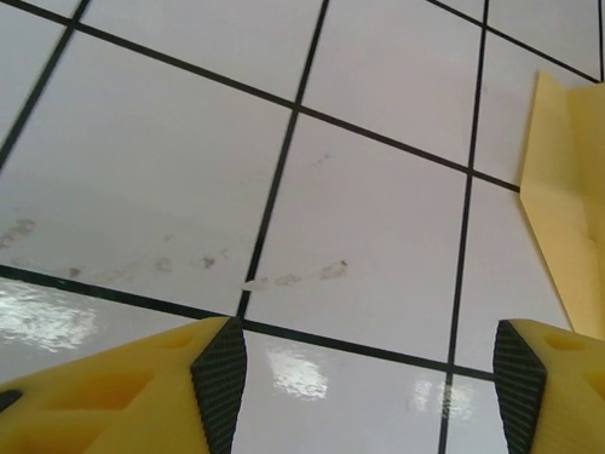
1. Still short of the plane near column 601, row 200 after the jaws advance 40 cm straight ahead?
no
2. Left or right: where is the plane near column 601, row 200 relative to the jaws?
The plane near column 601, row 200? right.
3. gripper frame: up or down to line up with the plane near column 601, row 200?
Move down.
